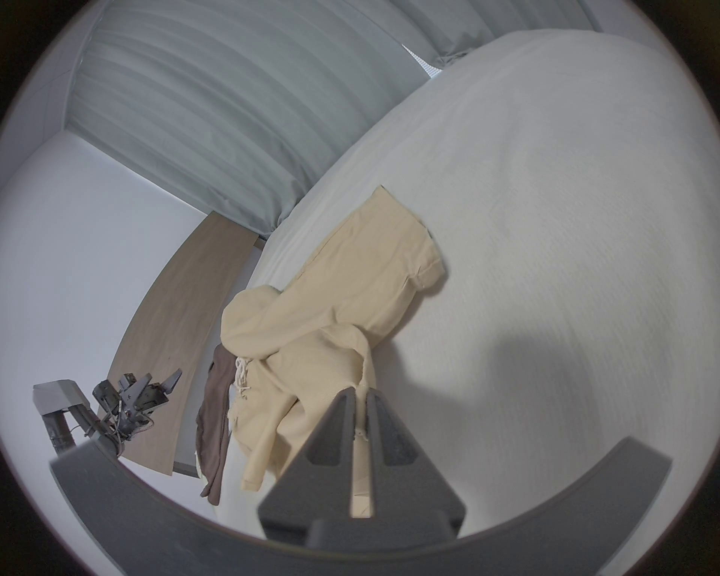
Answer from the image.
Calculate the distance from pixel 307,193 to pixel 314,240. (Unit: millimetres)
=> 810 mm
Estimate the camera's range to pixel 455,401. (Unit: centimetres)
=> 9.2 cm
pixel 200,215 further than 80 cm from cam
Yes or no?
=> Yes
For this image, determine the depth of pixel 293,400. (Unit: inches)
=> 6.6 in
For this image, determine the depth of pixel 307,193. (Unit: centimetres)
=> 107.3 cm
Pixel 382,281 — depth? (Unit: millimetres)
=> 140 mm
